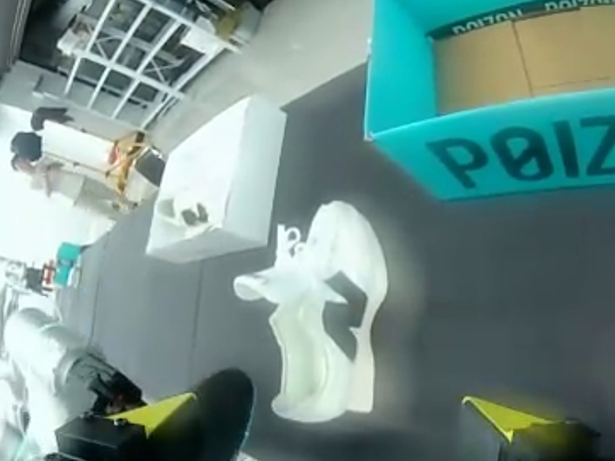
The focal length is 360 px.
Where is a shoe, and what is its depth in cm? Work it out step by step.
Location: (324, 281)
Opposite edges: (294, 228), (355, 411)
Apparent size = √((355 − 294)² + (411 − 228)²) = 193 px
Real size ≈ 24.1 cm
Depth = focal length × real size ÷ apparent size = 360 × 24.1 ÷ 193 = 45.0 cm
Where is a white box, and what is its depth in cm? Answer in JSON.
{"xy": [227, 145], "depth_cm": 70.3}
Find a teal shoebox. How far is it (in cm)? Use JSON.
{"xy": [571, 55], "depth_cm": 32.7}
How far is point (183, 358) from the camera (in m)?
0.78
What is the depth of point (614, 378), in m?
0.26
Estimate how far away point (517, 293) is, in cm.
34.7
